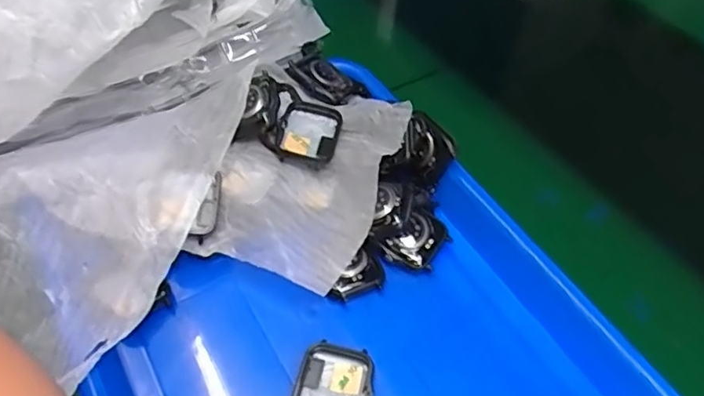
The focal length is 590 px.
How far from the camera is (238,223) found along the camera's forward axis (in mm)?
335

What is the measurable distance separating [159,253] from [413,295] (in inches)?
5.75

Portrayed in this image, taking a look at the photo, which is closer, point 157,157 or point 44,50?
point 44,50

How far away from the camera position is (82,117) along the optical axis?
374mm

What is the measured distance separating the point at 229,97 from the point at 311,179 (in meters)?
0.074

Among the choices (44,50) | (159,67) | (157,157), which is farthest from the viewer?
(159,67)

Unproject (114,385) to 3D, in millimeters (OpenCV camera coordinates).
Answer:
(-131, 103, 321)

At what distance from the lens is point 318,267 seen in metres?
0.325

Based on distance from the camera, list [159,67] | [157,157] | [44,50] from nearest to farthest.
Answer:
[44,50], [157,157], [159,67]

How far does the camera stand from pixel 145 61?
1.237ft

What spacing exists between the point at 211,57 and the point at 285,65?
0.187 feet

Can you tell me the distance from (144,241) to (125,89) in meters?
0.118

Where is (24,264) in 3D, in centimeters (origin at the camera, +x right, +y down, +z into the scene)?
(-17.7, 3.6, 31.3)

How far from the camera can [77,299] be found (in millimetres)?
307

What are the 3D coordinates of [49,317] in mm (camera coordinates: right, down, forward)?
(-160, 63, 307)

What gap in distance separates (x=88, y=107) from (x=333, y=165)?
163 mm

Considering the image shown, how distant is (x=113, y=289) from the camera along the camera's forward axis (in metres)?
0.307

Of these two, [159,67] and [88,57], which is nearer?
[88,57]

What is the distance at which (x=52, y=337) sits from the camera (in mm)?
301

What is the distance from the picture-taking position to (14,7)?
12.46 inches

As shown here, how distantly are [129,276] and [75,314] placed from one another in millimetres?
33

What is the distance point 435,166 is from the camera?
37.2 centimetres

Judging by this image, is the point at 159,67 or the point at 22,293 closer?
the point at 22,293
